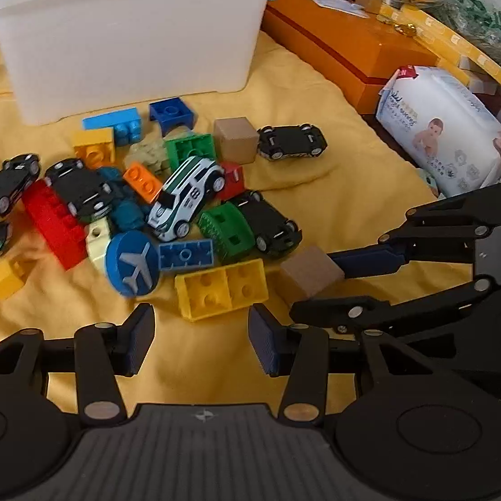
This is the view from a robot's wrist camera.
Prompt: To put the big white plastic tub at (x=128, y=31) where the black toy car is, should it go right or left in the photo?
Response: right

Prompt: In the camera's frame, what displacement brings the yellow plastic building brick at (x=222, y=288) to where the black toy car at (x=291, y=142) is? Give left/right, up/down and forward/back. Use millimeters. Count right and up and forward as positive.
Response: 65, 107, 88

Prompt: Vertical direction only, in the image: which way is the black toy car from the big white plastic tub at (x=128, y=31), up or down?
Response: down

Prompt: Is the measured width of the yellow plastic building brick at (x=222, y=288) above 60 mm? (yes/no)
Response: no

